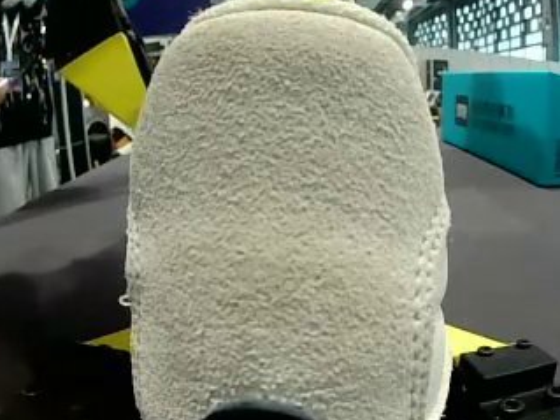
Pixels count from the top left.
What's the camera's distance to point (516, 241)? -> 24.4 centimetres
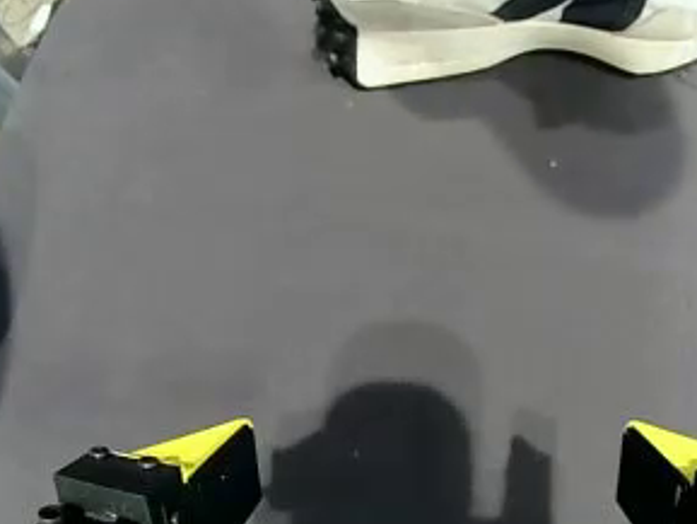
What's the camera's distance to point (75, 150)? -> 27.8 centimetres
